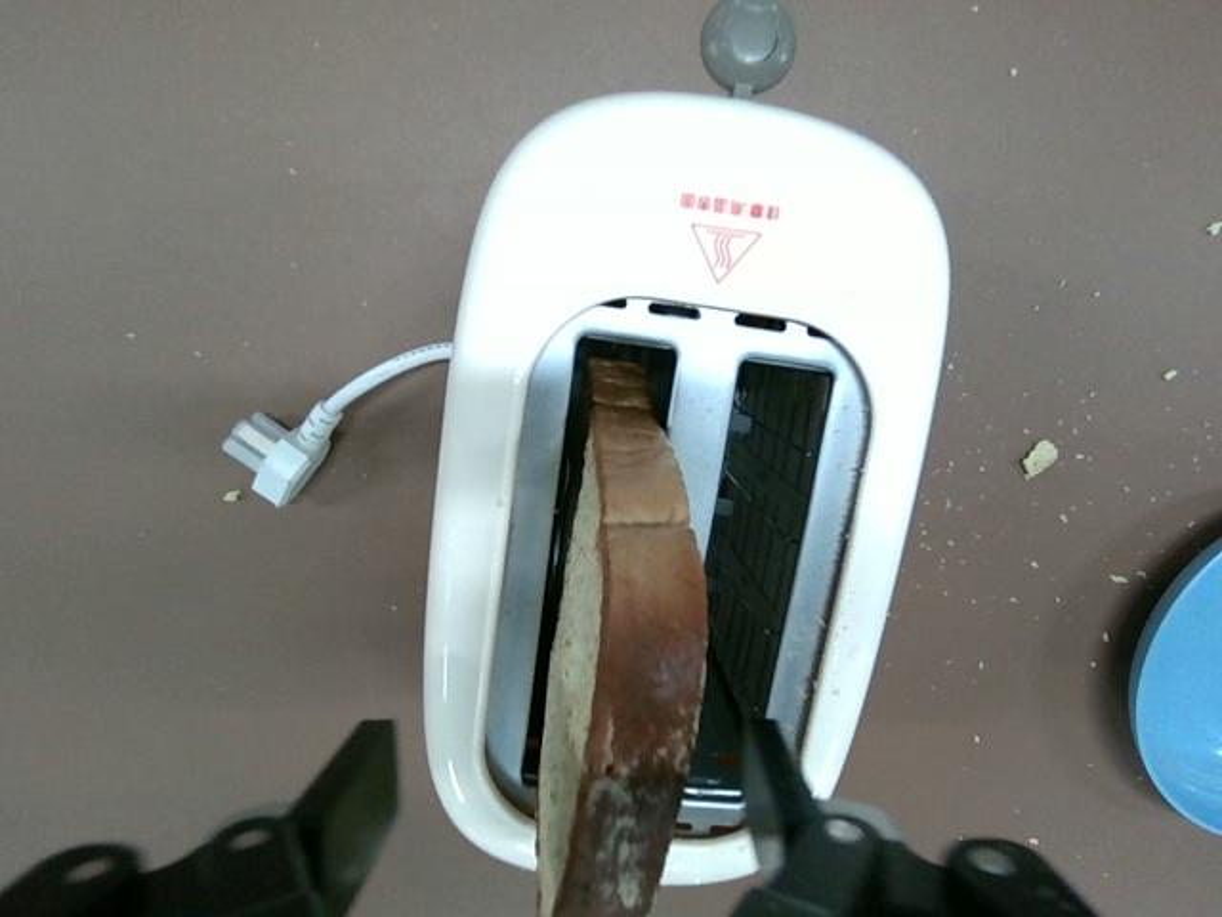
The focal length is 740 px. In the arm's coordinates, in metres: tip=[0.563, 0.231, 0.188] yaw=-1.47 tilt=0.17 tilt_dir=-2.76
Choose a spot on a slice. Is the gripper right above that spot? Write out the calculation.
Slice: at (625, 677)
Spot straight below the gripper: (570, 746)
Offset right in the picture ≈ 0.011 m
Offset up in the picture ≈ 0.037 m
Picture right, in the arm's axes = (cos(yaw), sin(yaw)) = (cos(-1.47), sin(-1.47)) = (0.101, -0.995)
Picture up, in the arm's axes = (-sin(yaw), cos(yaw)) = (0.995, 0.101)
Move = offset right * picture right + offset up * picture up = 0.011 * (0.101, -0.995) + 0.037 * (0.995, 0.101) = (0.038, -0.007) m
New position = tip + move = (0.563, 0.231) + (0.038, -0.007) = (0.601, 0.224) m
Length of the move = sqrt(0.038^2 + (-0.007)^2) = 0.039 m
Lined up (within 0.02 m)? 0.039 >= 0.02, so no
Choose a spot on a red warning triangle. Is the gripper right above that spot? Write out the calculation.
Red warning triangle: at (722, 243)
Spot straight below the gripper: (570, 746)
Offset right in the picture ≈ 0.040 m
Offset up in the picture ≈ 0.108 m
Picture right, in the arm's axes = (cos(yaw), sin(yaw)) = (cos(-1.47), sin(-1.47)) = (0.101, -0.995)
Picture up, in the arm's axes = (-sin(yaw), cos(yaw)) = (0.995, 0.101)
Move = offset right * picture right + offset up * picture up = 0.040 * (0.101, -0.995) + 0.108 * (0.995, 0.101) = (0.112, -0.029) m
New position = tip + move = (0.563, 0.231) + (0.112, -0.029) = (0.675, 0.202) m
Length of the move = sqrt(0.112^2 + (-0.029)^2) = 0.116 m
Lined up (within 0.02 m)? 0.116 >= 0.02, so no
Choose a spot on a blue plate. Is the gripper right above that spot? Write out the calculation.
Blue plate: at (1177, 667)
Spot straight below the gripper: (570, 746)
Offset right in the picture ≈ 0.317 m
Offset up in the picture ≈ -0.106 m, after correcting for the viewing angle (in raw pixels, the point is above the landing spot)
Picture right, in the arm's axes = (cos(yaw), sin(yaw)) = (cos(-1.47), sin(-1.47)) = (0.101, -0.995)
Picture up, in the arm's axes = (-sin(yaw), cos(yaw)) = (0.995, 0.101)
Move = offset right * picture right + offset up * picture up = 0.317 * (0.101, -0.995) + (-0.106) * (0.995, 0.101) = (-0.073, -0.326) m
New position = tip + move = (0.563, 0.231) + (-0.073, -0.326) = (0.490, -0.095) m
Length of the move = sqrt((-0.073)^2 + (-0.326)^2) = 0.334 m
Lined up (within 0.02 m)? 0.334 >= 0.02, so no
